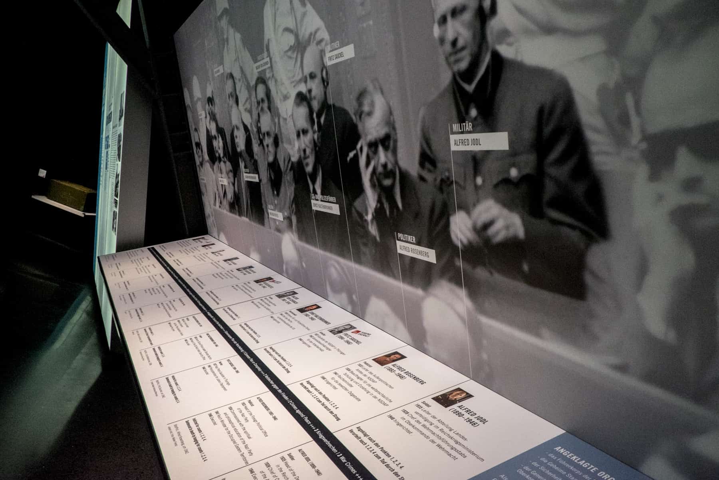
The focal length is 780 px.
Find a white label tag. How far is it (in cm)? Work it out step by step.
Position in the image: (479, 141)
Edge pixels: (449, 143), (508, 140)
Size in pixels = √((508 − 449)² + (143 − 140)²) = 59 px
True size ≈ 15.0 cm
Depth = focal length × true size / size in pixels = 780 × 15.0 / 59 = 198.3 cm
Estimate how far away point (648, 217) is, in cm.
160.1
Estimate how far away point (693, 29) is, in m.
1.462
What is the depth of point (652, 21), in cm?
151.4
